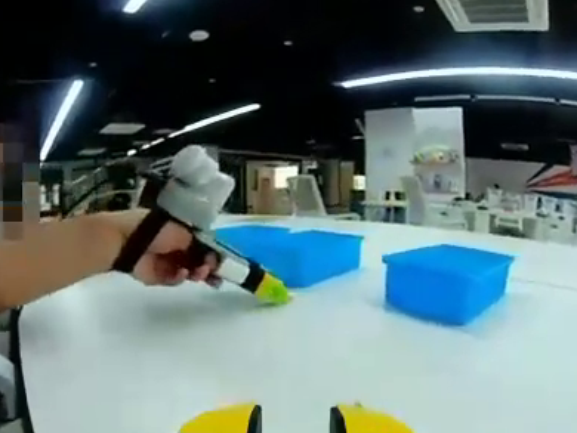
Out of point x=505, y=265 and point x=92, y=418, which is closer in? point x=92, y=418
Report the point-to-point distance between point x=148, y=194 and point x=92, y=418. ~23.5cm
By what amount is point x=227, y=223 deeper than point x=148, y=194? ~94.2cm
